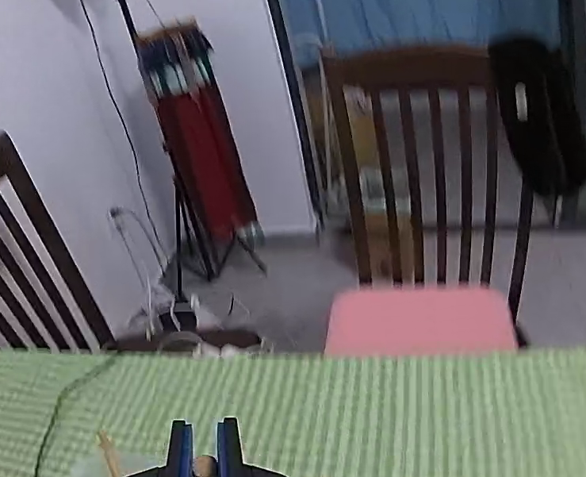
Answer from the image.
Between the surface at <123, 428> and the surface at <40, 122>, the greater distance from the camera belongs to the surface at <40, 122>.
The surface at <285, 192> appears at a camera distance of 1.88 m.
From where the picture was taken, the surface at <189, 228> is about 1.77 m away.
The surface at <325, 436> and the surface at <189, 228> are 1.43 m apart.
Measured from the camera, the surface at <325, 436> is 0.42 m away.
The z-distance from the camera to the surface at <356, 283> is 1.74 m.
The estimated depth of the surface at <266, 325> from the camera is 1.63 m.
Measured in 3D, the distance from the surface at <123, 428> to the surface at <266, 325> is 1.18 m.
